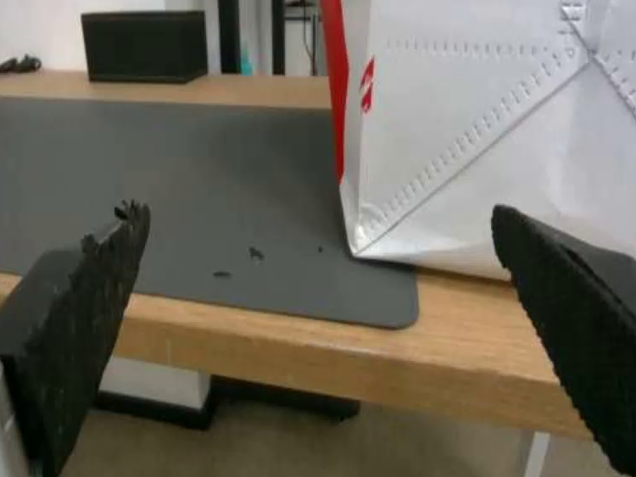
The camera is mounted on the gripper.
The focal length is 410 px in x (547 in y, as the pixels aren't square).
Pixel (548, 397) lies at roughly 20.9 cm from the camera.
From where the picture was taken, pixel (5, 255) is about 27.3 cm away.
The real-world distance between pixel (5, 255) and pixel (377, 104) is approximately 26.6 cm.
